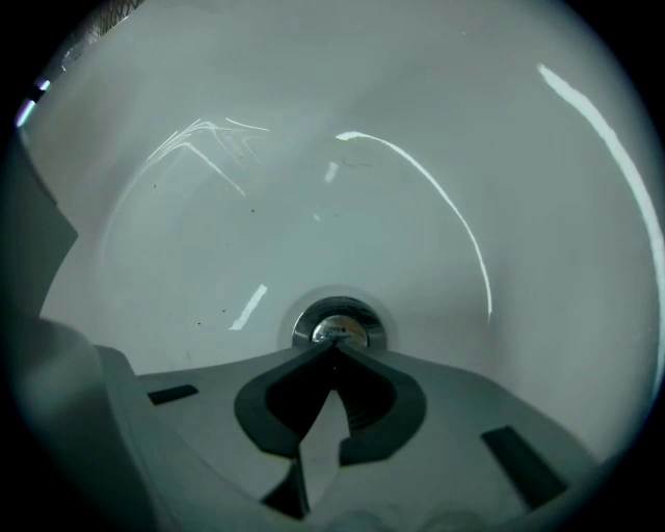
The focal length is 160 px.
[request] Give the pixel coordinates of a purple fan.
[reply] not in view
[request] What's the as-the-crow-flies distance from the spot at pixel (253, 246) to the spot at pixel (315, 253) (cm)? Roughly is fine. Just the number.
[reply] 6
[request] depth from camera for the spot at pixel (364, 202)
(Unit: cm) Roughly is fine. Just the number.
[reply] 14
